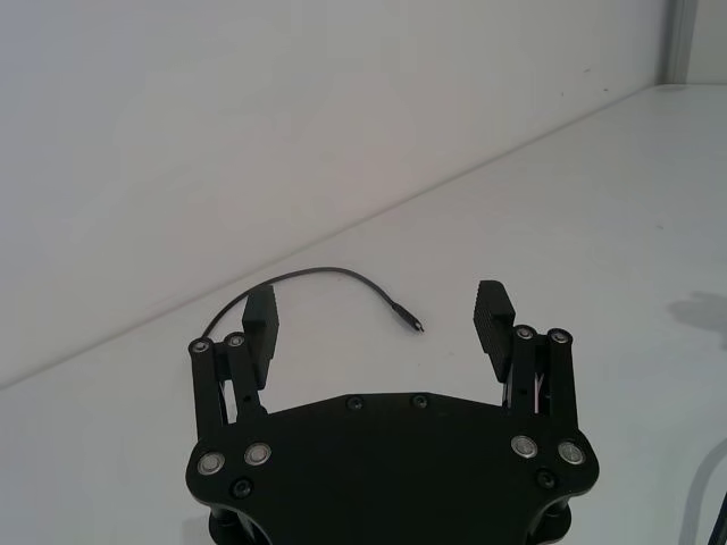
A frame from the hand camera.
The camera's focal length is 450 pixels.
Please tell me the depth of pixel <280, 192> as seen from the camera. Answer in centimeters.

48.6

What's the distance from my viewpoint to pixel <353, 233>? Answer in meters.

0.533

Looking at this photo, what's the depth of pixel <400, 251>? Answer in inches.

19.2

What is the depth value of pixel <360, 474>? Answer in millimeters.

95

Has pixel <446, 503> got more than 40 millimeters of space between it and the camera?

yes

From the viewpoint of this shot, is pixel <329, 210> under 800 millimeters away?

yes

